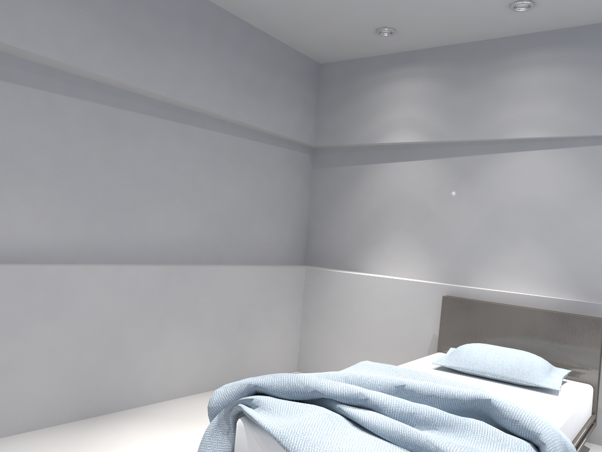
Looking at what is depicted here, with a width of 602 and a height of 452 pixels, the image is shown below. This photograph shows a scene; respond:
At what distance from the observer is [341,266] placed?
4.63 metres

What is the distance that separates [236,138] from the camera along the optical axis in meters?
4.08

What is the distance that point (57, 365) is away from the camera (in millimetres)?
2921

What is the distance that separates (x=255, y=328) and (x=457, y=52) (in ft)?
8.71

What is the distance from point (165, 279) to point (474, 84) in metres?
2.66

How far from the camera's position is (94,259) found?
126 inches

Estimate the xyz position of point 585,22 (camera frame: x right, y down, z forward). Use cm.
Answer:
(190, -136, 347)

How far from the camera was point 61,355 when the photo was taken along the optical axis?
2933 millimetres

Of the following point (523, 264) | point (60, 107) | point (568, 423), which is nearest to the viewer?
point (568, 423)

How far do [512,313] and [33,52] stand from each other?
129 inches

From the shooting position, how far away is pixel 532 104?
3684 mm

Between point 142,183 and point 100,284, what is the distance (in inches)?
28.6

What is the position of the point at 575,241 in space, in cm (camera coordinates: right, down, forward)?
(185, 10, 351)

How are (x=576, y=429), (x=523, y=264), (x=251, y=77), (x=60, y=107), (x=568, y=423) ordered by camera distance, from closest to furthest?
(x=568, y=423), (x=576, y=429), (x=60, y=107), (x=523, y=264), (x=251, y=77)

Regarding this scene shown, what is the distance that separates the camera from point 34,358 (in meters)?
2.82

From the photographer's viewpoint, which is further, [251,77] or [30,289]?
[251,77]

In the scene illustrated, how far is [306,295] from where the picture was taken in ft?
14.8

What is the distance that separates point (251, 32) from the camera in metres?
3.99

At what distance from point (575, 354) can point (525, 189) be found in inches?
45.7

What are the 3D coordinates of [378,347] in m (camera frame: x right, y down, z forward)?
(0.62, 0.96, 4.14)

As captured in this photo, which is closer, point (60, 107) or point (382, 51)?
point (60, 107)

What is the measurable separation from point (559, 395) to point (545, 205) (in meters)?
1.36

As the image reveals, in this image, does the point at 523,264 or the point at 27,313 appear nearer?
the point at 27,313
